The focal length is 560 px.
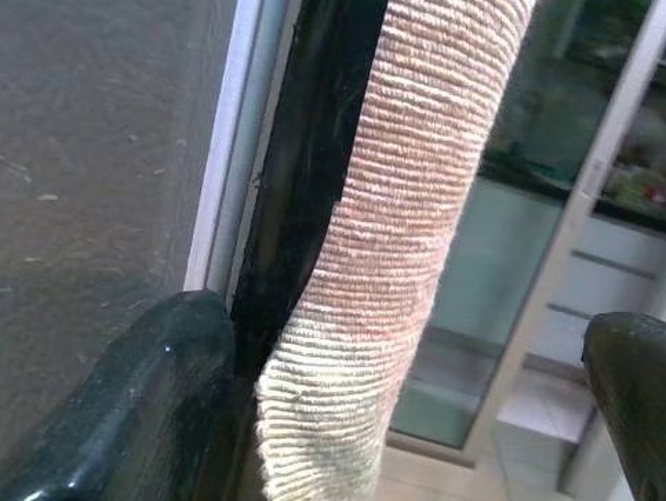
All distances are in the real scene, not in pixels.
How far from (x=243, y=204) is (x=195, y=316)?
20 mm

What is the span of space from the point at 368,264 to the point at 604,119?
3.950 ft

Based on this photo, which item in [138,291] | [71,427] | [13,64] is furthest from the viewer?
[138,291]

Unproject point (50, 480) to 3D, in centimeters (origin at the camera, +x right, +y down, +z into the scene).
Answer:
(-2.8, 2.3, 5.7)

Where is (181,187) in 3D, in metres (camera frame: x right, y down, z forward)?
(-0.025, -0.010, 0.093)

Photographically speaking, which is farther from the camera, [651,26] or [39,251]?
[651,26]

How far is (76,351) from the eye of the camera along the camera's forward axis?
0.106 metres

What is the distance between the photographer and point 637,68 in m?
1.083

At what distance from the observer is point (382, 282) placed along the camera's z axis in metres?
0.091

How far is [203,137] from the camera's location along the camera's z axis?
0.294ft

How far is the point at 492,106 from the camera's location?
9.1cm

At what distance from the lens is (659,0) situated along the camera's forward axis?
40.87 inches

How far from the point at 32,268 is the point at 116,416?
0.045 metres

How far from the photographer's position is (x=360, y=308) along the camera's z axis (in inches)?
3.62

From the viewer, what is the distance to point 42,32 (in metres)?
0.081

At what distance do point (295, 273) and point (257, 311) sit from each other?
1.1 cm

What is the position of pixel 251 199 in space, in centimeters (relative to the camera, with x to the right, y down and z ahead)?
(-1.3, -0.8, 9.5)

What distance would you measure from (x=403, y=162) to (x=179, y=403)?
47 millimetres

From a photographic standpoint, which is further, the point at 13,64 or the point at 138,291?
the point at 138,291

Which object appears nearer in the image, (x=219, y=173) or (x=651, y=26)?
(x=219, y=173)

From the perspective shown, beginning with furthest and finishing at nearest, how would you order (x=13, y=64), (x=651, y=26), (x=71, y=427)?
(x=651, y=26) → (x=13, y=64) → (x=71, y=427)

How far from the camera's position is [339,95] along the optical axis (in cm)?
8.0

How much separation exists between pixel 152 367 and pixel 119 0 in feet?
0.168
